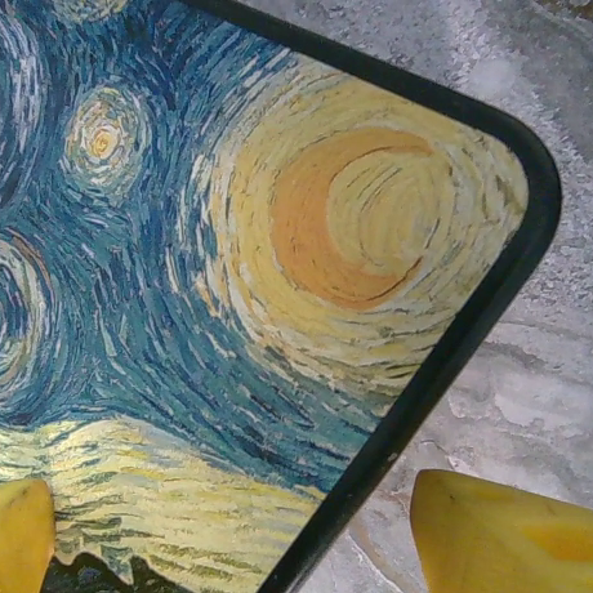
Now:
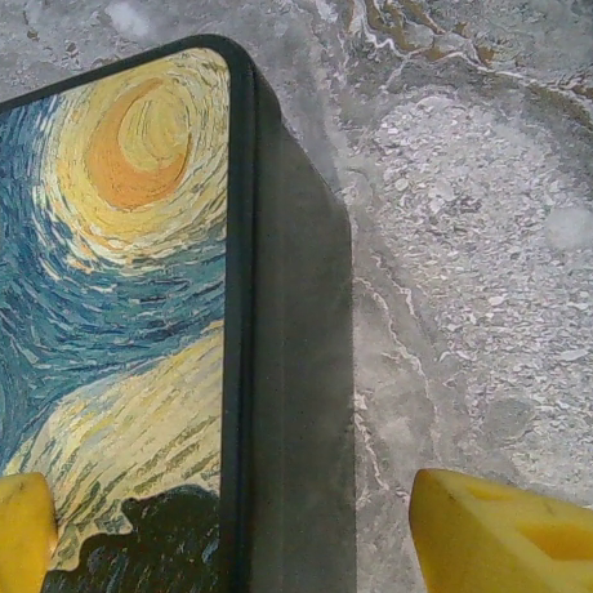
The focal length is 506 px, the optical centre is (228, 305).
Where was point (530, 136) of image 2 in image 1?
out of view
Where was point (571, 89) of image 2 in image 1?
out of view
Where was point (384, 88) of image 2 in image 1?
out of view
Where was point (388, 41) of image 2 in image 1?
out of view
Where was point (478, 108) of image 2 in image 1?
out of view
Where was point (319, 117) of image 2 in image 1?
out of view
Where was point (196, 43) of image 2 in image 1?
moved
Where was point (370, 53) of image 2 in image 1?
out of view
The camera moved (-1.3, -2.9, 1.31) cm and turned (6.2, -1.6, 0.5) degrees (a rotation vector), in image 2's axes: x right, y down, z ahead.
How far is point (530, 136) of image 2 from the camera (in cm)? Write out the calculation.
In image 1: out of view, so can't triangulate
Depth ≈ 14.3 cm
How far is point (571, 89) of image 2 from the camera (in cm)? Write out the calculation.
In image 1: out of view, so can't triangulate
Depth ≈ 14.0 cm
